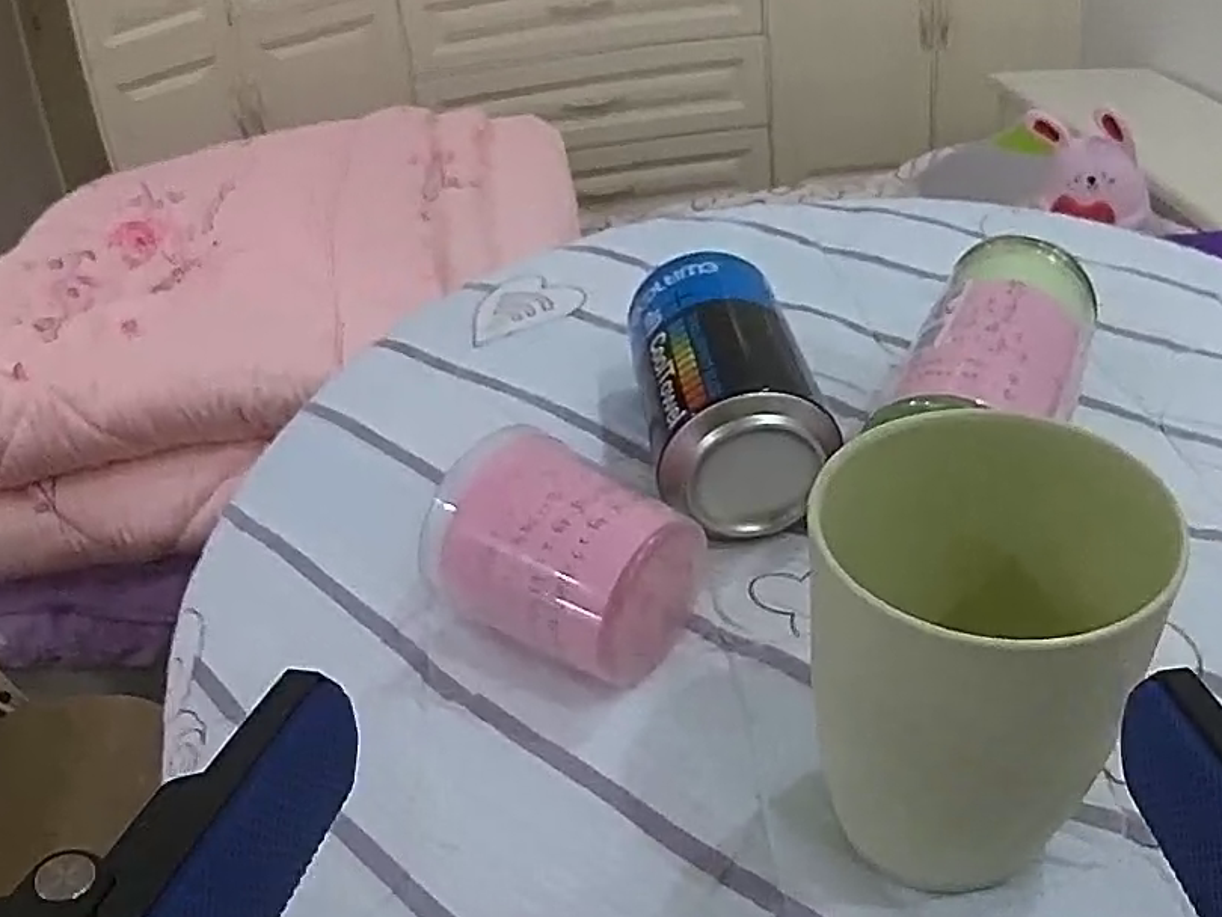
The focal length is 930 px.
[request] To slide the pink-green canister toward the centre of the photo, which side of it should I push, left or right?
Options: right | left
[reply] right
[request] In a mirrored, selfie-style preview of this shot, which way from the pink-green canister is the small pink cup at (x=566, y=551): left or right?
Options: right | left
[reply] right
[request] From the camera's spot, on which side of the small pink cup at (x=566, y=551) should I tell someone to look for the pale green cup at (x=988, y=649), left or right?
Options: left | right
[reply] right
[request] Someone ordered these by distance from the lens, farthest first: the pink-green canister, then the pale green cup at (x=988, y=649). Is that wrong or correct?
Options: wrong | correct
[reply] correct
